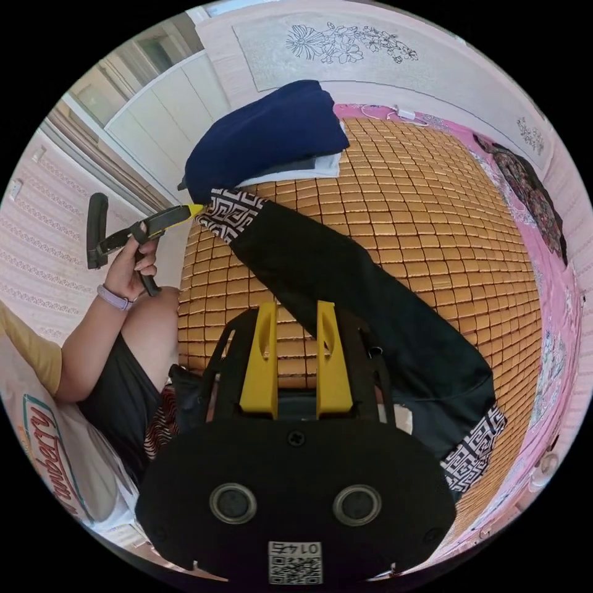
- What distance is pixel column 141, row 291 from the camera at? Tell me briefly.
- About 0.25 metres.
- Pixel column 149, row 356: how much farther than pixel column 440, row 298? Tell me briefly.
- 0.03 metres, approximately.
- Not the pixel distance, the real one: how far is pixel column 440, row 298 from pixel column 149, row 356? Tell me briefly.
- It's about 0.49 metres.
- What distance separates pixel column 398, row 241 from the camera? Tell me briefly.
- The camera is 0.23 metres from pixel column 398, row 241.
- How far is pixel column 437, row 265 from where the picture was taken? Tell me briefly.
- Roughly 0.21 metres from the viewpoint.
